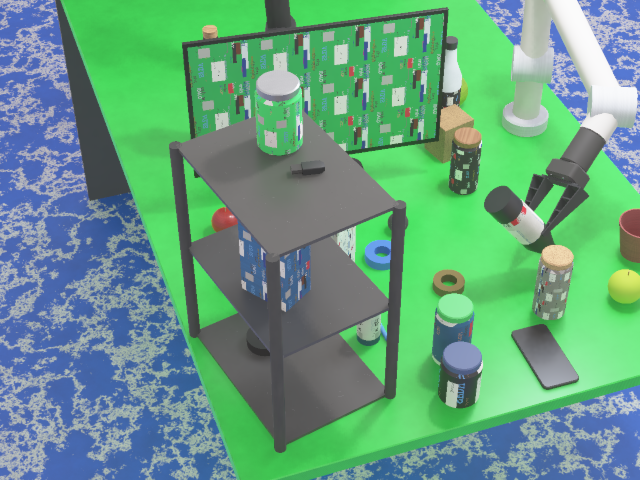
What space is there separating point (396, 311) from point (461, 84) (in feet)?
2.971

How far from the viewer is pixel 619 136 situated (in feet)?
13.047

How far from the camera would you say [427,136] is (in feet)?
8.502

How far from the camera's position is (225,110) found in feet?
7.957

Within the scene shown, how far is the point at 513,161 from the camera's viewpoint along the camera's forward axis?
2.696 meters

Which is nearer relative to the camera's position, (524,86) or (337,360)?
(337,360)

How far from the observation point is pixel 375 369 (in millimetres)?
2248

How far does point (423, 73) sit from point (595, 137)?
368 mm

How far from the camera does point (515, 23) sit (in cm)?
447.8

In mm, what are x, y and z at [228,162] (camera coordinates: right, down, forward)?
(-147, -124, 1983)

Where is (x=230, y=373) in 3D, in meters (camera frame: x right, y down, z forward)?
(-0.162, 0.242, 2.233)

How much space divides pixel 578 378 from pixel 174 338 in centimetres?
139.7

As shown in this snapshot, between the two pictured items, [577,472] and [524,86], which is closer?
[524,86]

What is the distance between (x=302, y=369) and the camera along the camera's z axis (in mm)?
2240

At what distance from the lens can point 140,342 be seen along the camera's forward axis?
3.313 meters

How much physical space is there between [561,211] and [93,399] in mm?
1413

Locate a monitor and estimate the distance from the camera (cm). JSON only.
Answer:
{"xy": [337, 74], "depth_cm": 243.2}
